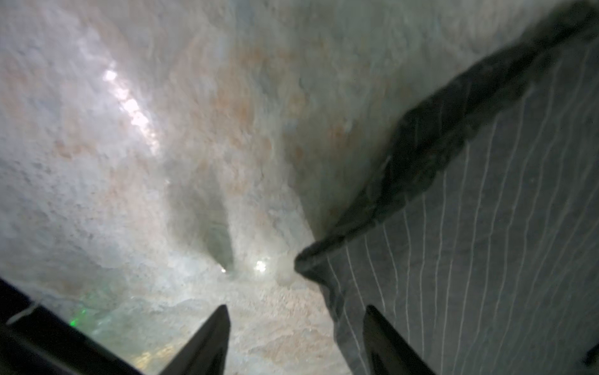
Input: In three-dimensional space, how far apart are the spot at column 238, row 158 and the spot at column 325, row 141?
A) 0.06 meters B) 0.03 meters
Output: B
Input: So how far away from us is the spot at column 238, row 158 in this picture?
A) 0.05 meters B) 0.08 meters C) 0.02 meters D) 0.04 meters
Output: B
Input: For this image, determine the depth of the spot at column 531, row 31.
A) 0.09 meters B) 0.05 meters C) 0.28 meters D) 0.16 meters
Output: A
